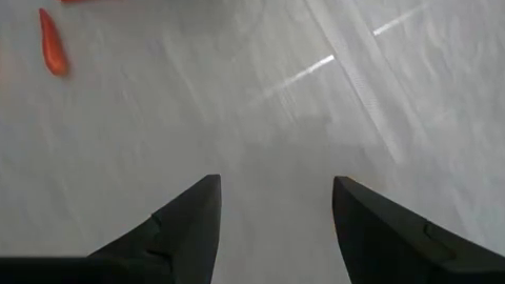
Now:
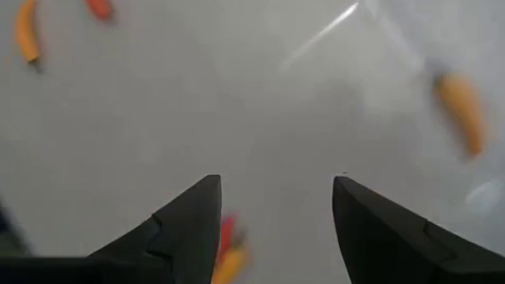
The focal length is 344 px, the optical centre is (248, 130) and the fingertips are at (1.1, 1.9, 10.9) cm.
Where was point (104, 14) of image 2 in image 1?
[59, 69]
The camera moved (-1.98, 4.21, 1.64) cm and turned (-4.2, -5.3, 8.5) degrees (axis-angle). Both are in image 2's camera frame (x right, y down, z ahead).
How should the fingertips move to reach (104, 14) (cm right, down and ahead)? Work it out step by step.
Same point in image 1: (59, 69)
Lens distortion: small
Without the rotation = (59, 69) rotated by (4.2, 5.3, -8.5) degrees = (88, 72)
Disparity in y = 72 - 14 = 58 px
Pixels from centre = 72 - 130 = -58 px
Depth = (focal length × move down - pixels from centre × move ahead) / disparity = (344 × 4.21 - (-58) × 1.64) / 58 = (1448.24 - (-95.12)) / 58 = 1543.36 / 58 = 26.6 cm
Right of the camera = (x - centre x) × depth / focal length = (104 - 248) × 26.6 / 344 = -11.1 cm
Down from the camera = (y - centre y) × depth / focal length = (14 - 130) × 26.6 / 344 = -9.0 cm
From the fingertips = (right, down, depth) - fingertips = (-11.1, -9.0, 26.6) - (1.1, 1.9, 10.9) = (-12.2, -10.9, 15.7) cm
Between the fingers? no
